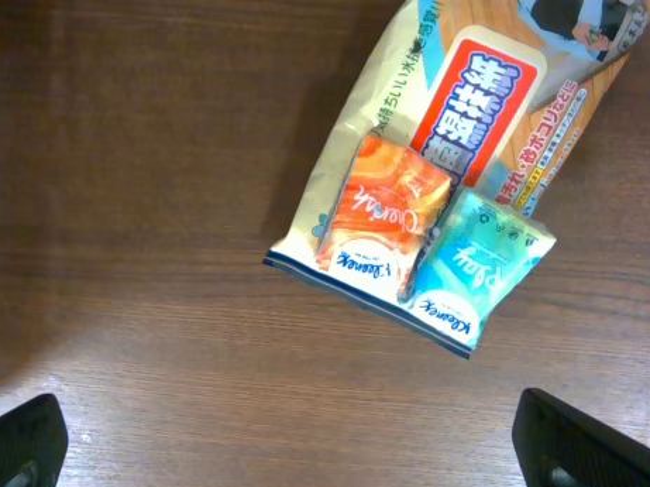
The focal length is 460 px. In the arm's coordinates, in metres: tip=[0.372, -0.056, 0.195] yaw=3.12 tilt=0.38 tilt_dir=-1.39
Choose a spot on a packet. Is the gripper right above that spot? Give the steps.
Packet: pixel (491, 246)
Spot straight below the gripper: (315, 287)
Offset right in the picture ~ 0.088 m
Offset up in the picture ~ 0.028 m
Picture right, in the arm's axes = (cos(yaw), sin(yaw)) = (cos(3.12), sin(3.12)) = (-1.000, 0.022)
Picture up, in the arm's axes = (-sin(yaw), cos(yaw)) = (-0.022, -1.000)
Move = offset right * picture right + offset up * picture up = 0.088 * (-1.000, 0.022) + 0.028 * (-0.022, -1.000) = (-0.089, -0.026) m
Goal = tip + move = (0.372, -0.056) + (-0.089, -0.026) = (0.283, -0.082) m
Length of the move = sqrt((-0.089)**2 + (-0.026)**2) = 0.093 m
Lined up (within 0.02 m)? 0.093 >= 0.02, so no
